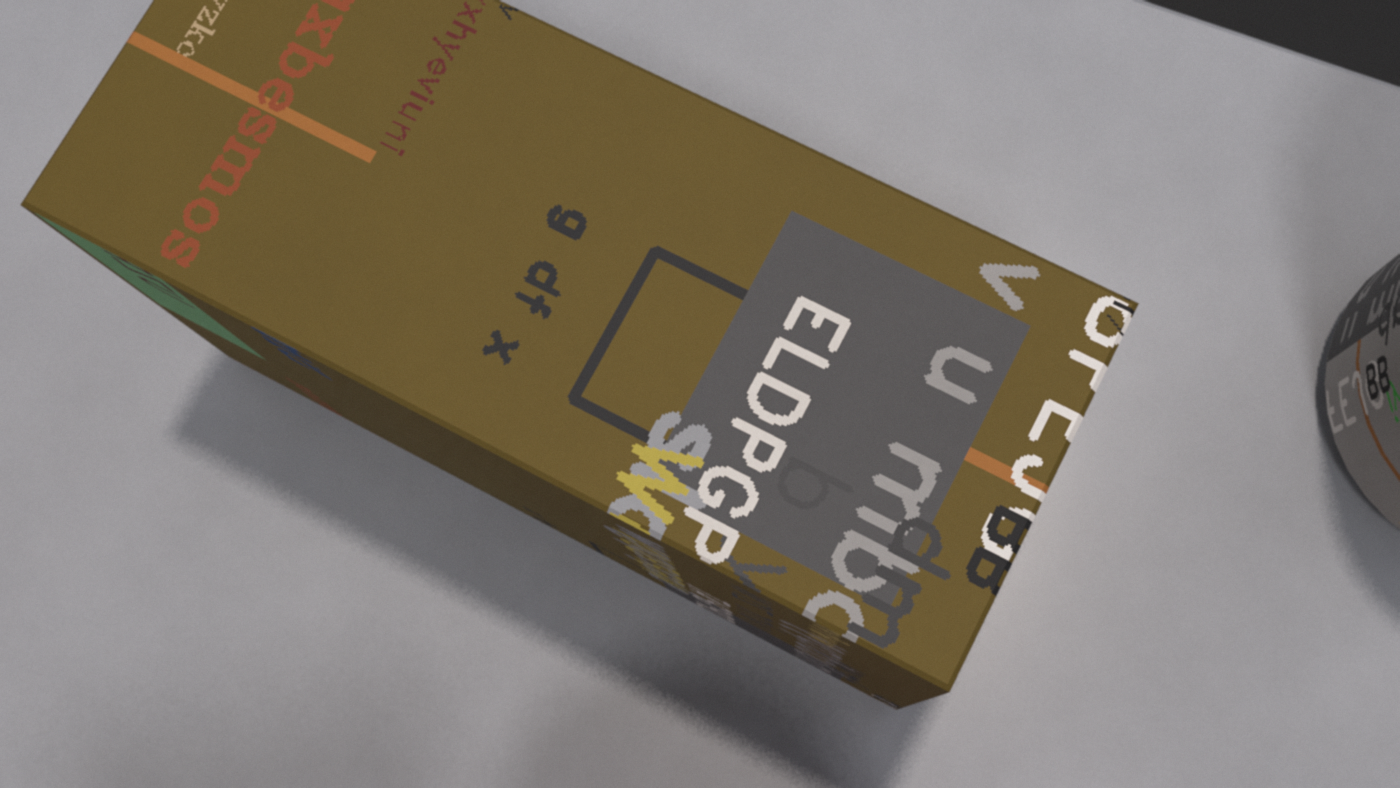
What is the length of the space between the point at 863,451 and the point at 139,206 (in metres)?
0.12

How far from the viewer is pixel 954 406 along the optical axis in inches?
8.63

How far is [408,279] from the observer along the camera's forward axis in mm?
227

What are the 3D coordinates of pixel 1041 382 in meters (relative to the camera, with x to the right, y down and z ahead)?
(0.049, -0.002, 0.219)

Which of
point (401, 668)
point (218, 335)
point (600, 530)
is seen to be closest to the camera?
point (600, 530)

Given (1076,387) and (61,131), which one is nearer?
(1076,387)

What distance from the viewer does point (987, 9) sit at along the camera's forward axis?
0.34 metres

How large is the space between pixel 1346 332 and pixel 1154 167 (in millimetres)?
53

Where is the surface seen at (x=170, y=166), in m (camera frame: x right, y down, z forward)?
(-0.081, -0.035, 0.233)

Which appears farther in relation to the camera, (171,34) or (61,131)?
(61,131)

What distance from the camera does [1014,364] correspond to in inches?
8.67

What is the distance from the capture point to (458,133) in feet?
0.76

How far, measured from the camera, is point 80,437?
0.32 meters

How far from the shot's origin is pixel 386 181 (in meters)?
0.23

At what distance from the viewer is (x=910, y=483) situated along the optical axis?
0.712 ft

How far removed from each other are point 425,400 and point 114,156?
63 mm

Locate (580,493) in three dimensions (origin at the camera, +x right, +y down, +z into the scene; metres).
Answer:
(-0.017, 0.014, 0.219)

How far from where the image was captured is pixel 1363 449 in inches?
11.52

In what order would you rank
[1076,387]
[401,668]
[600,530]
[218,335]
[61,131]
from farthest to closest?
[61,131], [401,668], [218,335], [600,530], [1076,387]

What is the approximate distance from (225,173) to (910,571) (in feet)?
0.39

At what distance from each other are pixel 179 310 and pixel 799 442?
121 millimetres

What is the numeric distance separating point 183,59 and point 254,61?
0.44 inches

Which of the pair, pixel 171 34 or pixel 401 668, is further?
pixel 401 668
